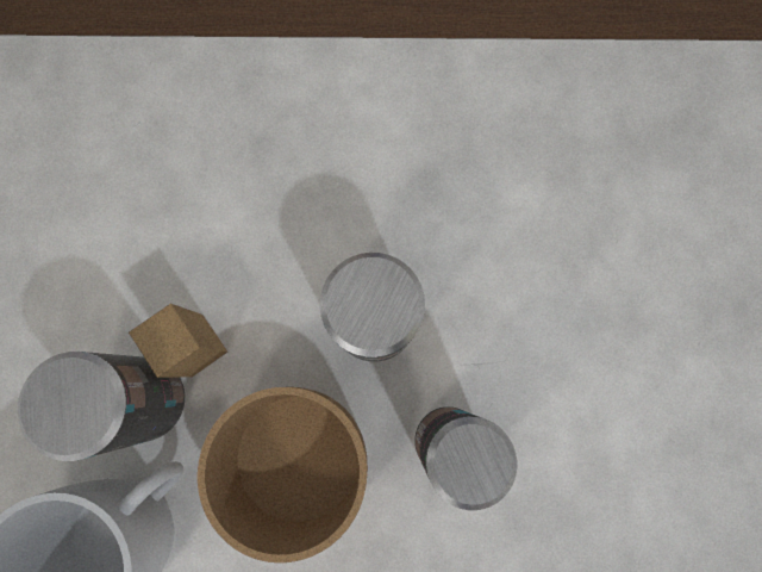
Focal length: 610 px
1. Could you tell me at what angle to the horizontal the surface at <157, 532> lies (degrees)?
86
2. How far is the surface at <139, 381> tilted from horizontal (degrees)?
90
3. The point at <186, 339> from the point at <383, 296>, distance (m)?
0.144
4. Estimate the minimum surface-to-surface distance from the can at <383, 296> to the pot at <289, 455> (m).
0.034
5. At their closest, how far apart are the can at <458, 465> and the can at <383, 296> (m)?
0.052
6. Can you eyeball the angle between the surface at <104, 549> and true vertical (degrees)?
90
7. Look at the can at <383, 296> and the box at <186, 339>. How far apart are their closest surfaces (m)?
0.088
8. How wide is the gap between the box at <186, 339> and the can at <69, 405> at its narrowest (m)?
0.007
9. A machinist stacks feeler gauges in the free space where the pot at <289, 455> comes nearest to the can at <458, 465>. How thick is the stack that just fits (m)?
0.036
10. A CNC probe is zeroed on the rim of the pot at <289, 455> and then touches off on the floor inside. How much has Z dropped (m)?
0.078
